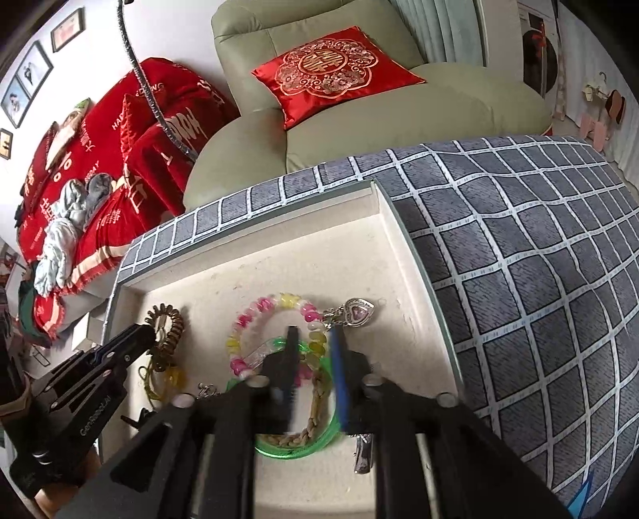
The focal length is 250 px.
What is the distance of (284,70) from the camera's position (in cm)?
55.5

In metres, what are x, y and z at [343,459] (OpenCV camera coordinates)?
(0.017, 0.105, 0.108)

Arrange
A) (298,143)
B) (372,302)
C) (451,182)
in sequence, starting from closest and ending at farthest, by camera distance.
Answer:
(372,302) < (451,182) < (298,143)

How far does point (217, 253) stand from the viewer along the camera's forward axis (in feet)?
0.663

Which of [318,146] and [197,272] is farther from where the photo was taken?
[318,146]

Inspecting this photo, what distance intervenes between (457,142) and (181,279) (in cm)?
32.1

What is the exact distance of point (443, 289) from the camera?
142mm

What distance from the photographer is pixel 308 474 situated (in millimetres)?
108

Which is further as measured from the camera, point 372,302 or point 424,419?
point 372,302

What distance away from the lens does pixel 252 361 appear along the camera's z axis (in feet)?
0.462

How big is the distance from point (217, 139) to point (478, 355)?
702 millimetres

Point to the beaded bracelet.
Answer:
(272,331)

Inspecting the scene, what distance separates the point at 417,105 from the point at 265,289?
51.6cm

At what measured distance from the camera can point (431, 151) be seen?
0.652ft

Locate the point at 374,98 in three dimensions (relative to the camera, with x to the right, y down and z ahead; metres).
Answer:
(0.150, -0.424, 0.474)

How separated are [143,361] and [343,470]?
0.668 ft

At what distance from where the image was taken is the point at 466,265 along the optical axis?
0.143 meters

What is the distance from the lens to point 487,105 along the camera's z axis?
0.351 meters
